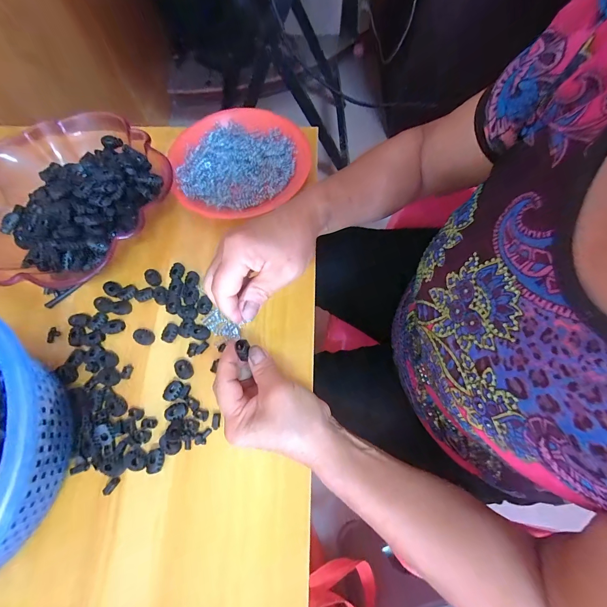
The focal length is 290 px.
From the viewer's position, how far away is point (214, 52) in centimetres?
102.5

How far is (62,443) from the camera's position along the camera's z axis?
0.269m

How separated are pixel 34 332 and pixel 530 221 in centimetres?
50.4

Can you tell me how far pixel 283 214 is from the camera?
237mm

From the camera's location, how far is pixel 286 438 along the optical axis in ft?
0.714

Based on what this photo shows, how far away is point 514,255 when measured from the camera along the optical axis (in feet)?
0.629

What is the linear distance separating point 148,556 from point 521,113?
47.5 centimetres

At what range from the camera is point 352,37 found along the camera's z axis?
50.15 inches

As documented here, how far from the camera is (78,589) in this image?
257 millimetres

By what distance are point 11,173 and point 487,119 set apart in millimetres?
547

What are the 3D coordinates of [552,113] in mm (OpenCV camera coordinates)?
(160, -122, 186)

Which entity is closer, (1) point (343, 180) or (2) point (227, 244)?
(2) point (227, 244)

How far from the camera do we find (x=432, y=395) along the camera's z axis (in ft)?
1.019

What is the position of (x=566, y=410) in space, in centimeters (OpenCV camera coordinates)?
(14.1, 5.7, 15.6)

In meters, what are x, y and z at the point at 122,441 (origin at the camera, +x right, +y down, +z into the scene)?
(-0.183, 0.139, 0.294)

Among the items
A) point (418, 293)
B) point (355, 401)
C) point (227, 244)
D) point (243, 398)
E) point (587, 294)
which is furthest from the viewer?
point (355, 401)

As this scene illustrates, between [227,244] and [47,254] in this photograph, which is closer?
[227,244]

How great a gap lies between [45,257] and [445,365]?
43.4 cm

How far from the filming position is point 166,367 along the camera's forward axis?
12.77 inches

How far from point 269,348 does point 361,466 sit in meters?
0.152

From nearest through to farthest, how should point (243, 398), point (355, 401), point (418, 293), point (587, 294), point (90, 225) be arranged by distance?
point (587, 294)
point (243, 398)
point (418, 293)
point (90, 225)
point (355, 401)

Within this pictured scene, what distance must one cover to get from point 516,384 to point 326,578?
0.430 meters
